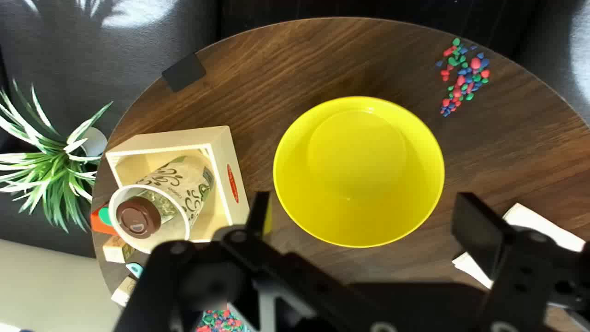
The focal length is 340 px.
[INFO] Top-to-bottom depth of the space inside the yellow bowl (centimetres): 6
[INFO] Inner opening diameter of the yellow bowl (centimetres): 17
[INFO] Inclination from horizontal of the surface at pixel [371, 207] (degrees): 66
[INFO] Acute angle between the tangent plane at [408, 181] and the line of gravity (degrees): 25
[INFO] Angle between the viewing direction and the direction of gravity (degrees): 27
